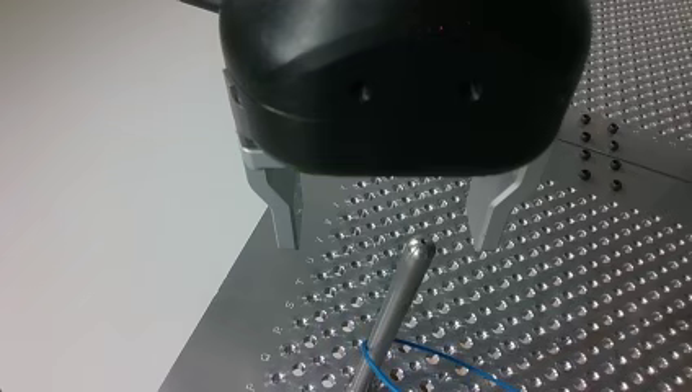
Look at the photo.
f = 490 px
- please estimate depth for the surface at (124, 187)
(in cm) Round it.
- 40 cm
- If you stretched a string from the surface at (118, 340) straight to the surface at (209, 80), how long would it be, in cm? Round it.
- 29 cm
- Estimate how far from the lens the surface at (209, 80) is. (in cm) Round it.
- 51 cm
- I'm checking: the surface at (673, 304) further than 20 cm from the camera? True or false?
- True
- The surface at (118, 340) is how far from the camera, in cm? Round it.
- 32 cm
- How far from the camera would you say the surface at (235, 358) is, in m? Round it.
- 0.31 m
